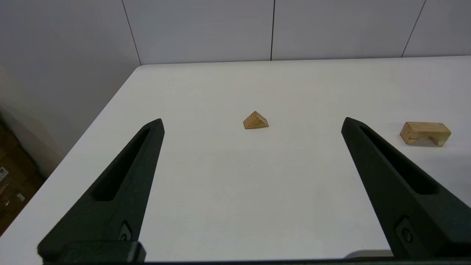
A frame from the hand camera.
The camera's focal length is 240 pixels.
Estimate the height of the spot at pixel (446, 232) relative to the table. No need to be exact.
227 mm
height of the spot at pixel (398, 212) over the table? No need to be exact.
215 mm
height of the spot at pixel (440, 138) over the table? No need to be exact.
19 mm
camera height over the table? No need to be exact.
288 mm
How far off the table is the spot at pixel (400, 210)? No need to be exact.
216 mm
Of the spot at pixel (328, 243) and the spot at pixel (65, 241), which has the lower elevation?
the spot at pixel (328, 243)
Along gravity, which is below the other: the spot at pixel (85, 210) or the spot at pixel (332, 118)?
the spot at pixel (332, 118)
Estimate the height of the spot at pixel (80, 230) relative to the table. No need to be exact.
227 mm
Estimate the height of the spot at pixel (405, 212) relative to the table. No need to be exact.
218 mm
